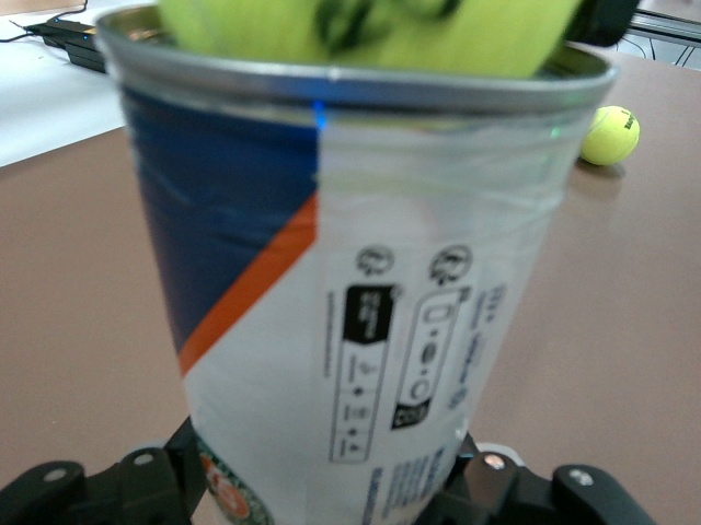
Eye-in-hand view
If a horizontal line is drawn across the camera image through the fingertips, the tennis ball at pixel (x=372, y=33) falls above it.
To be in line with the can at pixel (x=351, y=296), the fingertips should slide 1.0 centimeters to the right.
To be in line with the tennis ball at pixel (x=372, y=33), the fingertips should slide 1.3 centimeters to the right.
